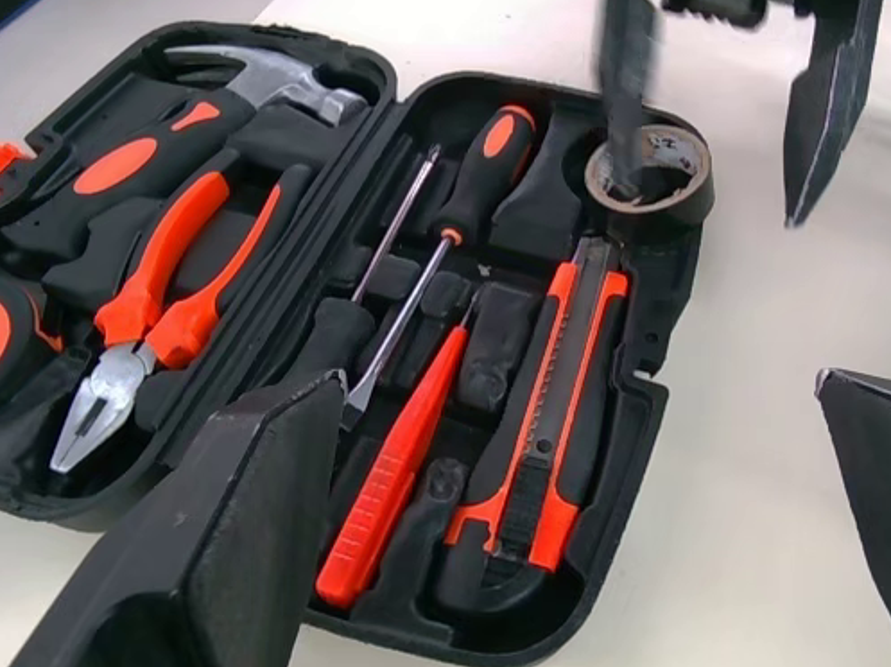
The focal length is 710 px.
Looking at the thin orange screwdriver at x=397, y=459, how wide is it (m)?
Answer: 0.014 m.
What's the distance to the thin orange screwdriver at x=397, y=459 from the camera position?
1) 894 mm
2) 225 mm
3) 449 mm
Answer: 2) 225 mm
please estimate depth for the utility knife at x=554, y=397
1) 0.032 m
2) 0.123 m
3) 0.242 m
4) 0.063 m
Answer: 3) 0.242 m
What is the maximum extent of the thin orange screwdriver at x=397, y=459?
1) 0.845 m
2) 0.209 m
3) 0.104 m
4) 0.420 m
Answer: 3) 0.104 m
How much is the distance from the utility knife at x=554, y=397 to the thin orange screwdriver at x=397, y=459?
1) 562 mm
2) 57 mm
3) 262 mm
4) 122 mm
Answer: 2) 57 mm
